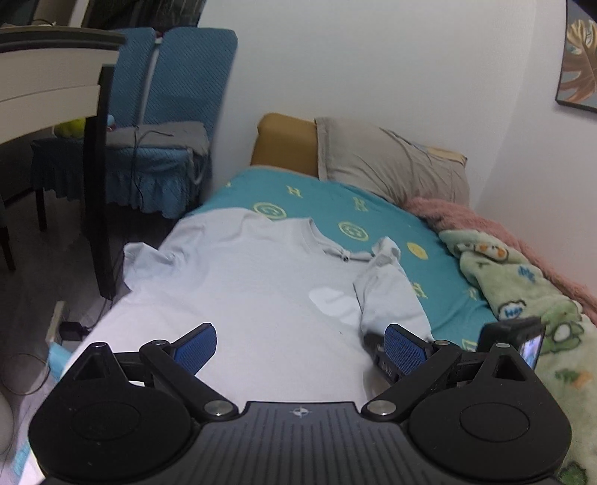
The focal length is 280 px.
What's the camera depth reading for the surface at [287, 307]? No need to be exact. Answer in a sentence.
It's roughly 356 millimetres from the lens.

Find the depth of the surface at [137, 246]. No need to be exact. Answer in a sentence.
I'd estimate 375 millimetres.

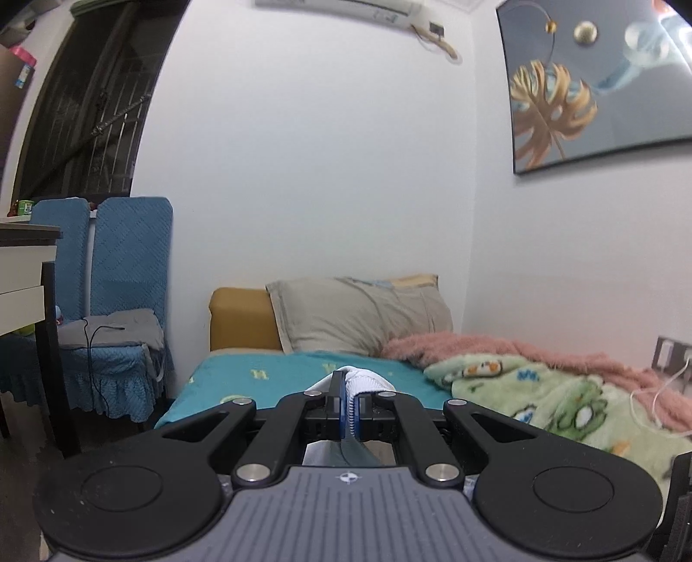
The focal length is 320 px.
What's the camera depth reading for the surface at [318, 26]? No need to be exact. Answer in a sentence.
It's roughly 1118 millimetres from the lens.

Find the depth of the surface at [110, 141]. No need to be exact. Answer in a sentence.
I'd estimate 1060 millimetres.

